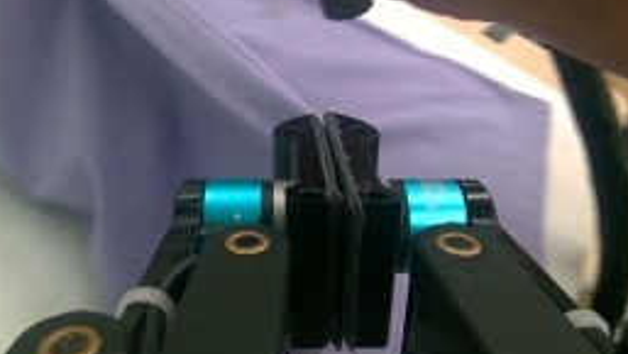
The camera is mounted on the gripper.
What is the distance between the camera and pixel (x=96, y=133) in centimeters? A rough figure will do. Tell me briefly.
Along the camera's viewing axis, pixel (x=96, y=133) is 21 centimeters out.
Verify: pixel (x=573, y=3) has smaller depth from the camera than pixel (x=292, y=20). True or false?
true
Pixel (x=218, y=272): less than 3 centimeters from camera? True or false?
false
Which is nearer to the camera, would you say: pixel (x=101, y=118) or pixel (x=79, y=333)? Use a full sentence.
Pixel (x=101, y=118) and pixel (x=79, y=333) differ in depth, and the closer of them is pixel (x=79, y=333).
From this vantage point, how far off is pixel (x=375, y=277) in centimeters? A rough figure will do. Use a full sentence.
The distance between the camera and pixel (x=375, y=277) comes out to 9 centimeters.
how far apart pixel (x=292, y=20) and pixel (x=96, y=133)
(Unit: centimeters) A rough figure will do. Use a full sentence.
The direct distance between pixel (x=292, y=20) and pixel (x=96, y=133) works out to 21 centimeters.
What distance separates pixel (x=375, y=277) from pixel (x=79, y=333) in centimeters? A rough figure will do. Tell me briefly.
The estimated distance from pixel (x=79, y=333) to pixel (x=375, y=277) is 5 centimeters.
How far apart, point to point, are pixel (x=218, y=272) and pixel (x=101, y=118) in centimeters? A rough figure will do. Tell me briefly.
The straight-line distance between pixel (x=218, y=272) and pixel (x=101, y=118) is 17 centimeters.
